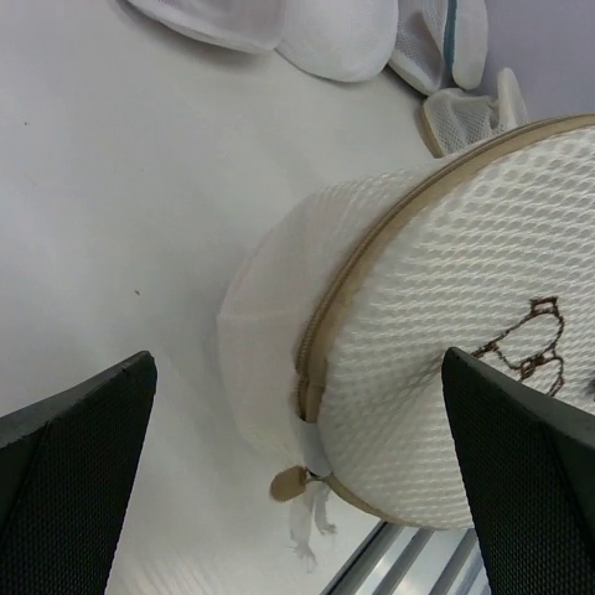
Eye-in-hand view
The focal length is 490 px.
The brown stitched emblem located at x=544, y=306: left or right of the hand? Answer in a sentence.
Horizontally, the brown stitched emblem located at x=544, y=306 is offset from the gripper to the right.

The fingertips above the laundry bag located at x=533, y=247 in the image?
No.

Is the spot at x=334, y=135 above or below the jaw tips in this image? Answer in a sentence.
The spot at x=334, y=135 appears above the jaw tips in the image.

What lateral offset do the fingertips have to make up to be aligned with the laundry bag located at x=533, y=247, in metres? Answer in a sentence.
The horizontal offset in the image from the tool tip to the laundry bag located at x=533, y=247 is 0.068 m right.

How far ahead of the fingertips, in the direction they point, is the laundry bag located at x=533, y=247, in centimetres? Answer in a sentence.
In the pointing direction, the distance still to close between the jaws and the laundry bag located at x=533, y=247 is 1.8 cm.

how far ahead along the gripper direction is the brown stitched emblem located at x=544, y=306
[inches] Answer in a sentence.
Only counting the approach direction, the brown stitched emblem located at x=544, y=306 is forward of the fingertip plane by 0.5 in.

